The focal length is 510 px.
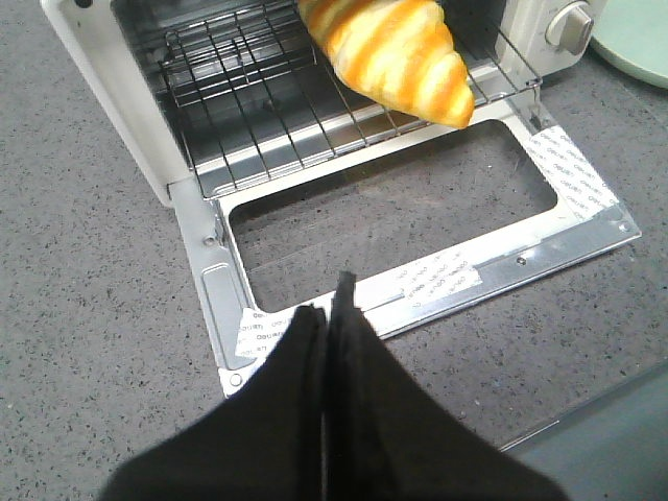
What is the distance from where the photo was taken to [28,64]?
1.710ft

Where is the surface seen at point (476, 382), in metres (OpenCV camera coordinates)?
(0.091, 0.099, 0.329)

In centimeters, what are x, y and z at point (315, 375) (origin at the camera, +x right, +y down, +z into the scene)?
(-0.4, 2.7, 9.5)

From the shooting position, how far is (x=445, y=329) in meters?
0.350

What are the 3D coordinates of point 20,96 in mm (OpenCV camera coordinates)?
(-303, -126, 497)

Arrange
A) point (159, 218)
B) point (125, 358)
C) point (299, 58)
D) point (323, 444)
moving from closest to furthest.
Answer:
point (323, 444) → point (125, 358) → point (159, 218) → point (299, 58)

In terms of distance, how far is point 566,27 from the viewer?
1.241 feet

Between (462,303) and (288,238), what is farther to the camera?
(288,238)

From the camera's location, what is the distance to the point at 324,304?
35.8cm

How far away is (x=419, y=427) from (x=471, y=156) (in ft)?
1.241

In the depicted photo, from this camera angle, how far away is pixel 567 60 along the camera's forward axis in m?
0.421

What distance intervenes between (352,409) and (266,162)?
0.314m

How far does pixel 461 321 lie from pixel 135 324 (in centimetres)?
22.9

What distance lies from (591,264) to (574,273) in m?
0.015

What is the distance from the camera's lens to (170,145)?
1.132 ft

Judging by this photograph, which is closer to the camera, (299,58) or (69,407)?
(69,407)

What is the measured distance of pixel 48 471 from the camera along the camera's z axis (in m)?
0.317

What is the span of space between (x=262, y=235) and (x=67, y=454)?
19.0 centimetres

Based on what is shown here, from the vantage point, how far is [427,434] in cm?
6.8

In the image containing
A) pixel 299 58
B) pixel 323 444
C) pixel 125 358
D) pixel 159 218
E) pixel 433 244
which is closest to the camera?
pixel 323 444

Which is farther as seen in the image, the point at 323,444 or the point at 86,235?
the point at 86,235

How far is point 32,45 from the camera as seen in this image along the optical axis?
53.7 cm

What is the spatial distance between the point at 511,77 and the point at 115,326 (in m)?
0.356
